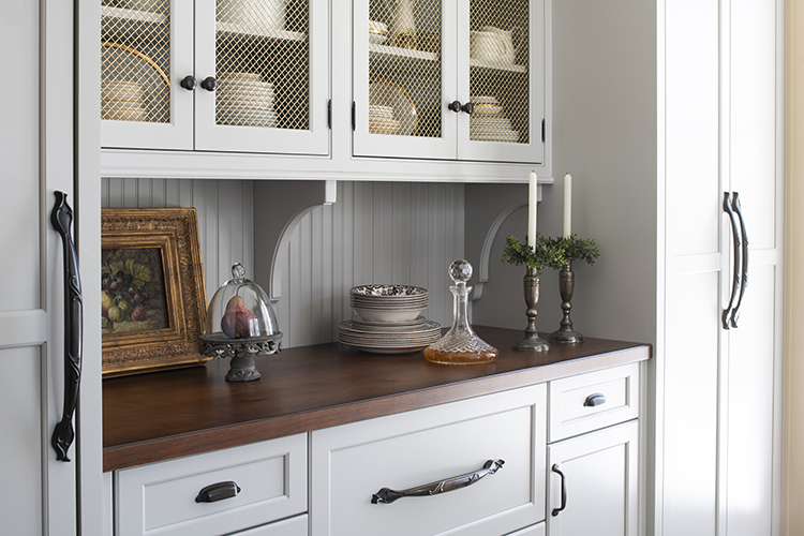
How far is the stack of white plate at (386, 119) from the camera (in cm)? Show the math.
Endpoints: (368, 122), (399, 122)
Physical span ≈ 7.9 cm
Span in the image = 399 − 368 = 31 px
Focal length ≈ 690 px
Distance from the camera = focal length × physical span / span in the image = 690 × 7.9 / 31 = 175.8 cm
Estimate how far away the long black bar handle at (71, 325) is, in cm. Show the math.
Endpoints: (66, 193), (67, 461)
Physical span ≈ 37.1 cm
Span in the image = √((67 − 66)² + (461 − 193)²) = 268 px
Distance from the camera = focal length × physical span / span in the image = 690 × 37.1 / 268 = 95.5 cm
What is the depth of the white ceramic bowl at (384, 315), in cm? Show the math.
Endpoints: (353, 309), (424, 309)
Physical span ≈ 18.9 cm
Span in the image = 424 − 353 = 71 px
Distance from the camera = focal length × physical span / span in the image = 690 × 18.9 / 71 = 183.7 cm
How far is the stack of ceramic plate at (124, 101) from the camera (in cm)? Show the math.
Endpoints: (100, 111), (147, 111)
Physical span ≈ 9.1 cm
Span in the image = 147 − 100 = 47 px
Distance from the camera = focal length × physical span / span in the image = 690 × 9.1 / 47 = 133.6 cm
